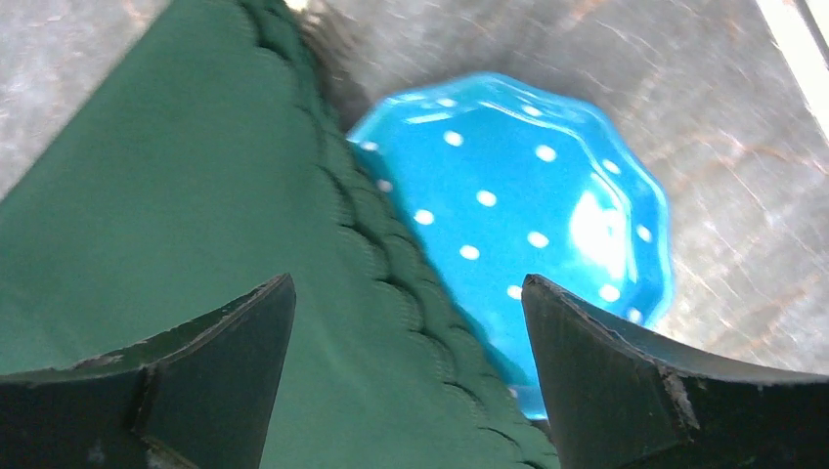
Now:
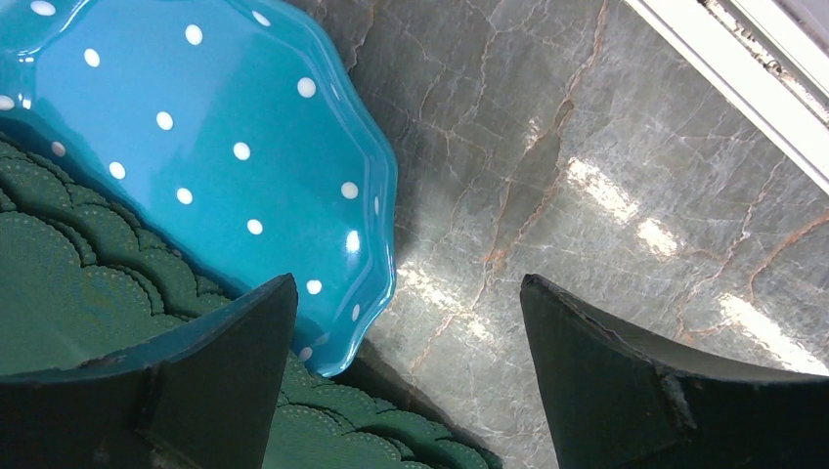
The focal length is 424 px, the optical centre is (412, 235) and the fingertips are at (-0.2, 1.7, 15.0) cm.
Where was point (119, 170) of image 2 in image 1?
[427, 217]
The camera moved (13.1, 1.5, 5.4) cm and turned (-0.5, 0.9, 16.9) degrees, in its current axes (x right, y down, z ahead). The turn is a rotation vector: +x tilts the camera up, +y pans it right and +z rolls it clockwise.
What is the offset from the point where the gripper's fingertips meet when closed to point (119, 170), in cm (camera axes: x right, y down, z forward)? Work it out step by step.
In image 1: (427, 217)
Lens distortion: small
With the camera's turn undone = (427, 217) rotated by (0.5, -0.9, -16.9) degrees = (414, 211)
Parallax in x = 414 − 119 = 295 px
Pixels from centre = 414 − 412 = 2 px
Depth = (focal length × move right − pixels from centre × move ahead) ÷ parallax = (424 × 13.1 − 2 × 5.4) ÷ 295 = (5554.4 − 10.8) ÷ 295 = 5543.6 ÷ 295 = 18.8 cm
Right of the camera = (x − centre x) × depth ÷ focal length = (119 − 412) × 18.8 ÷ 424 = -13.0 cm
Down from the camera = (y − centre y) × depth ÷ focal length = (170 − 235) × 18.8 ÷ 424 = -2.9 cm
From the fingertips = (right, down, depth) − fingertips = (-13.0, -2.9, 18.8) − (-0.2, 1.7, 15.0) = (-12.8, -4.6, 3.8) cm
If I closed now, would that point be between the fingertips? no
